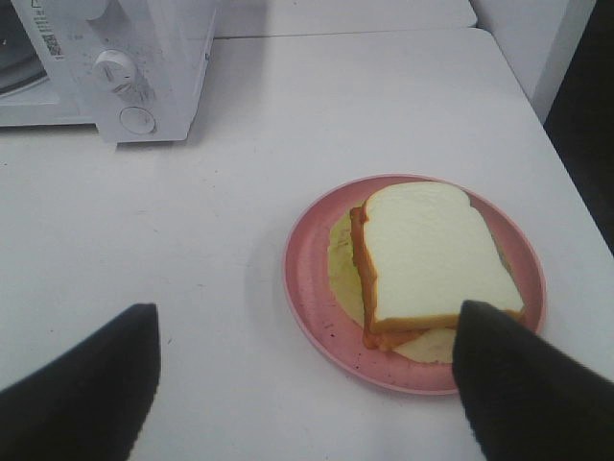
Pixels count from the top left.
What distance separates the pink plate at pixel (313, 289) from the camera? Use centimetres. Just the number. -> 40.5
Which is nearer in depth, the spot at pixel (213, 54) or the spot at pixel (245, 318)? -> spot at pixel (245, 318)
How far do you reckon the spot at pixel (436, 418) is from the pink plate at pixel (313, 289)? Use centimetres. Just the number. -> 13.4
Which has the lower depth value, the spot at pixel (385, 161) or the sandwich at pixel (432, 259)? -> sandwich at pixel (432, 259)
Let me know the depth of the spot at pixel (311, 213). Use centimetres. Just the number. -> 43.8
